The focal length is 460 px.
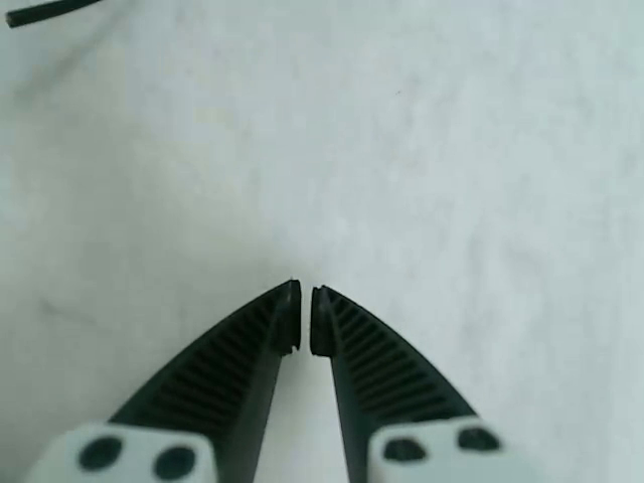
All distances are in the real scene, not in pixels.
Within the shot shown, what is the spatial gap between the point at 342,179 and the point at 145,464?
4.63 inches

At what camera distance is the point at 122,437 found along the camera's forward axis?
7.7cm

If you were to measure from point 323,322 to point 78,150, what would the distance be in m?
0.107

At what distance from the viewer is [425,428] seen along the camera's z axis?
8.0 cm

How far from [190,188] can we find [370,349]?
0.090 m

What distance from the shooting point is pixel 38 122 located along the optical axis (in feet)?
0.526

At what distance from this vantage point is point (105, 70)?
16.4cm

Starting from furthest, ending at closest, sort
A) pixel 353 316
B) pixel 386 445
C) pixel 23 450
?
1. pixel 23 450
2. pixel 353 316
3. pixel 386 445

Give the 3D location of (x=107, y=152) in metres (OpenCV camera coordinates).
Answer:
(-0.073, -0.029, 0.161)

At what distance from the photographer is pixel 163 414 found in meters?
0.087

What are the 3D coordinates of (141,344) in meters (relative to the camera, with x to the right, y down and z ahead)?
(-0.059, 0.036, 0.154)

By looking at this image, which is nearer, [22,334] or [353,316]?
[353,316]

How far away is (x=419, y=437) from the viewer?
3.05 inches

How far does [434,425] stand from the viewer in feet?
0.264

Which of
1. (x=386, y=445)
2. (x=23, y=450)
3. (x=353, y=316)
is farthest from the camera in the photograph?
(x=23, y=450)

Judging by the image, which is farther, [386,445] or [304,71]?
[304,71]

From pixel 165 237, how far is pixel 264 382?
2.91 inches

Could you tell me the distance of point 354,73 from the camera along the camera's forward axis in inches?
6.75

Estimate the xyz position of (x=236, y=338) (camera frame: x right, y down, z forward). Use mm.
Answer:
(-19, 25, 110)

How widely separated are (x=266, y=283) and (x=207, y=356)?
0.060m

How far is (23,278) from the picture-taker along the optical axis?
154mm

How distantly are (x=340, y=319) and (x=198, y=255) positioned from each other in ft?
0.213

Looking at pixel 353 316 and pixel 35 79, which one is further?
pixel 35 79
